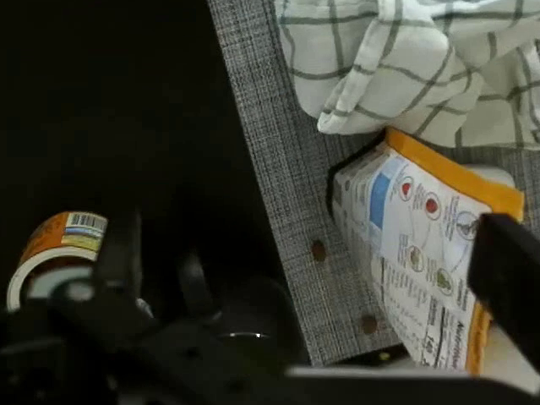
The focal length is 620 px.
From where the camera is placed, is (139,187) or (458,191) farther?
(139,187)

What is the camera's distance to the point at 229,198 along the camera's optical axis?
1.556ft

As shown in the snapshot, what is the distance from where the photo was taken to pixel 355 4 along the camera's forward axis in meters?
0.356

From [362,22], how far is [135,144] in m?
0.182

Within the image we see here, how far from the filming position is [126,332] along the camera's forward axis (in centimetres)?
9.7

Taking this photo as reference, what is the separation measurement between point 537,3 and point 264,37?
16.7cm

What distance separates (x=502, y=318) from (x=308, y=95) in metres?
0.270

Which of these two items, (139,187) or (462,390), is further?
(139,187)

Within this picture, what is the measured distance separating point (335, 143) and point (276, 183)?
0.174 feet

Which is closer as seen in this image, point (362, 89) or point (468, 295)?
point (468, 295)

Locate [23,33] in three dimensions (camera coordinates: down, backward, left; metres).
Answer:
(-0.115, -0.398, 0.167)

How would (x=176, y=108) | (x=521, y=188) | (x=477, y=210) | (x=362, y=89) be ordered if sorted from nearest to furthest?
(x=477, y=210) < (x=362, y=89) < (x=176, y=108) < (x=521, y=188)

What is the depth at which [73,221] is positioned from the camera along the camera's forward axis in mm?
440

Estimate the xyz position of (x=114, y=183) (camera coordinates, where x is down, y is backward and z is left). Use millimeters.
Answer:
(-14, -453, 116)

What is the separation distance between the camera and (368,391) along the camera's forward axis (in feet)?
0.316

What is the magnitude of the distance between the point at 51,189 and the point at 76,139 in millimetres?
45

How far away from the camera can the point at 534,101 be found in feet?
1.537

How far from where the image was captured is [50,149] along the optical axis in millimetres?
434

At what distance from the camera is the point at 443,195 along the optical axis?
0.333 m

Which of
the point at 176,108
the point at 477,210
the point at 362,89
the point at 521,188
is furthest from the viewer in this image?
the point at 521,188

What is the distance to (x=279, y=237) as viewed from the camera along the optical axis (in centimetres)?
49.4

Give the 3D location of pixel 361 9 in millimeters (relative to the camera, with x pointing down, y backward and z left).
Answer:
(-111, -359, -51)

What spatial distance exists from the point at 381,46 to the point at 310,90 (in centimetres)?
6.0
